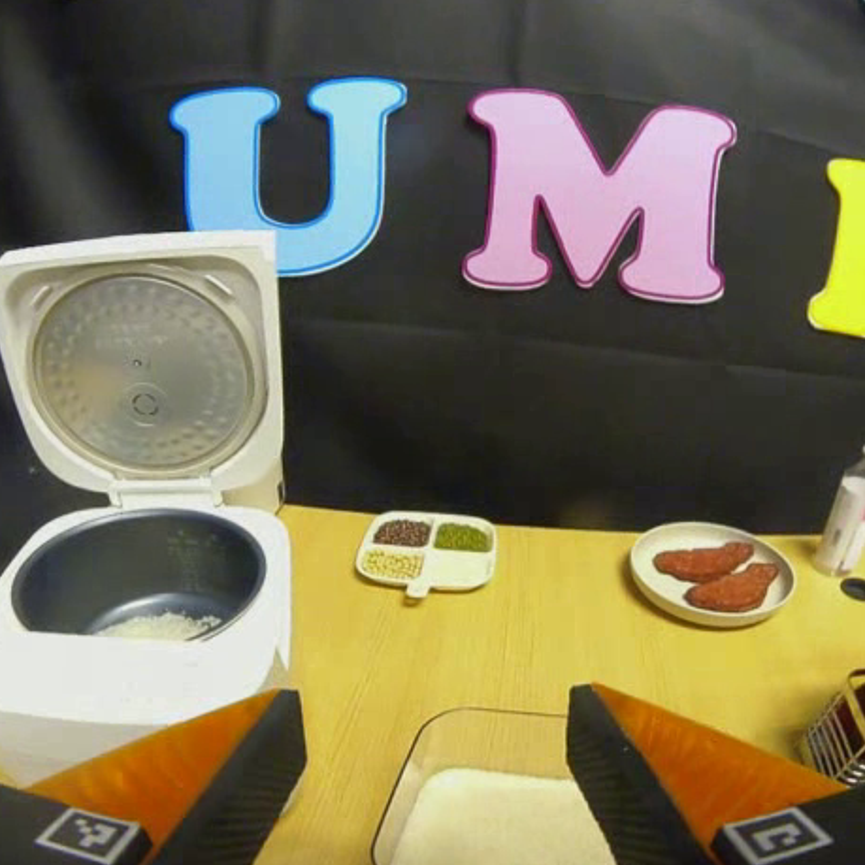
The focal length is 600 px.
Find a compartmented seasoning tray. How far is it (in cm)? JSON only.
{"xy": [428, 549], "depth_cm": 70.4}
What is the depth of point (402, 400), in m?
0.834
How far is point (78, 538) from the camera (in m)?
0.450
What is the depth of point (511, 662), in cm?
51.9
